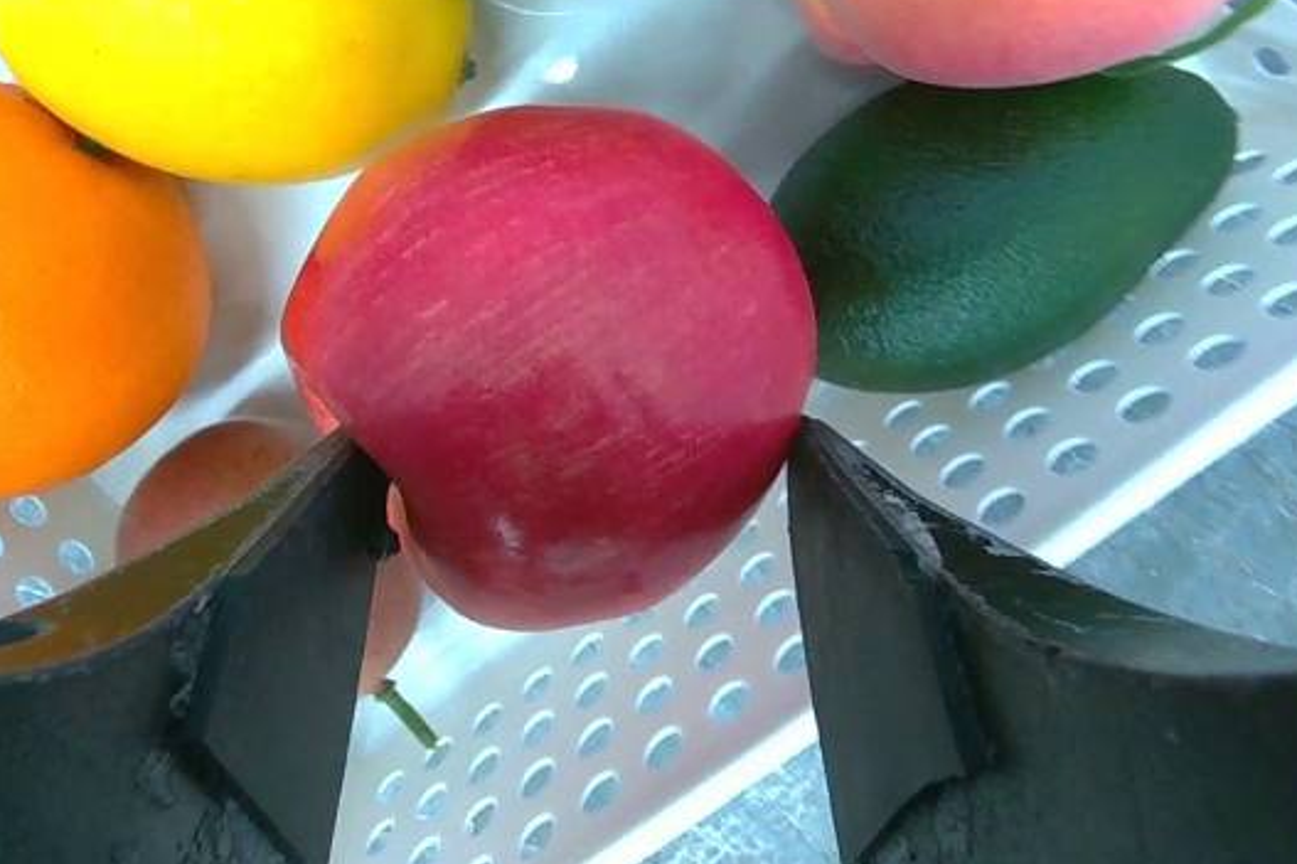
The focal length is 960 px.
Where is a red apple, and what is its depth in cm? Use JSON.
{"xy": [547, 313], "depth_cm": 11.8}
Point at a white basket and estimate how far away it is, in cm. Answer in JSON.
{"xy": [609, 737], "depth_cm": 18.8}
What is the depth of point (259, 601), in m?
0.086
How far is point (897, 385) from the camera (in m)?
0.183
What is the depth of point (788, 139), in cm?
21.6
